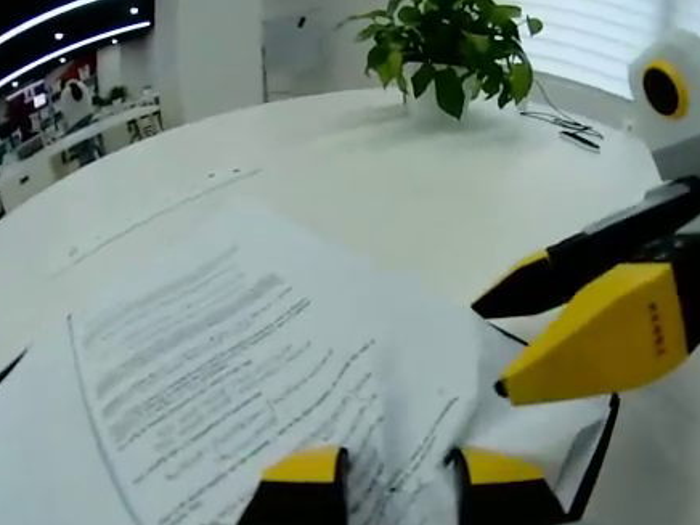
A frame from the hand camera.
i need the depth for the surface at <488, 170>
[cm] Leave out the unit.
40.2
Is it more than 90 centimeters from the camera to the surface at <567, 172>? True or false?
False.
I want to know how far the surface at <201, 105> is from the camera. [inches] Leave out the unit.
90.1
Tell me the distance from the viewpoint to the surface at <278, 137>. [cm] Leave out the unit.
56.0
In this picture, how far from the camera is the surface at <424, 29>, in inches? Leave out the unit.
21.4
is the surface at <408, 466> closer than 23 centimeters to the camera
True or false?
True.
